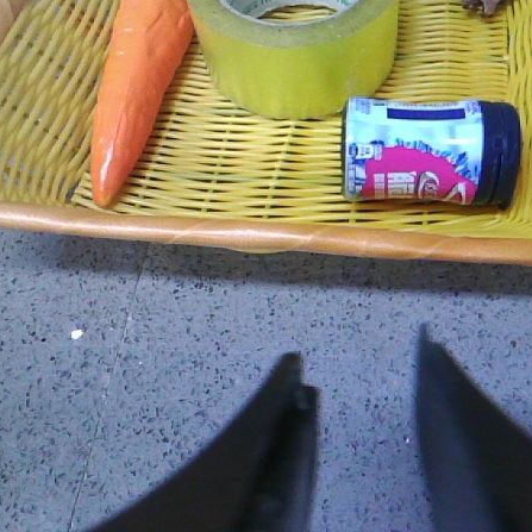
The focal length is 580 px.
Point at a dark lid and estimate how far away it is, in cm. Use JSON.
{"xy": [500, 154], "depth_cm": 25.4}
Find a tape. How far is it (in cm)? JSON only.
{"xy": [294, 33], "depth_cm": 27.9}
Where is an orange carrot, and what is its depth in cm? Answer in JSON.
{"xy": [135, 74], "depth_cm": 29.7}
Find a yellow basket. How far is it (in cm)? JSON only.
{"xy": [332, 241], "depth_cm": 21.5}
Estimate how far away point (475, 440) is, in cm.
7.9
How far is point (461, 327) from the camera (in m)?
0.267
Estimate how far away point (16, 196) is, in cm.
25.9
